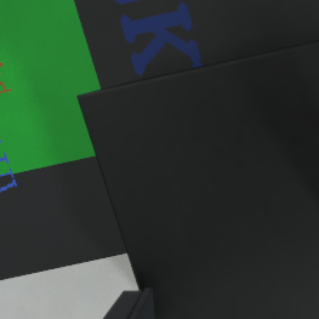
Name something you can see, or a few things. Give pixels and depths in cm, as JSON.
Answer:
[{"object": "box", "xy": [279, 234], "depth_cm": 13.0}]

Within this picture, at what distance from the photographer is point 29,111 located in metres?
0.193

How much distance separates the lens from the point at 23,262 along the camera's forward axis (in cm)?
21.0

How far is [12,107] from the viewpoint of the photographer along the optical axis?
19.4 cm

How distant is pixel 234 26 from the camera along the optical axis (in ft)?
0.544

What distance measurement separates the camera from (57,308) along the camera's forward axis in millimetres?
212
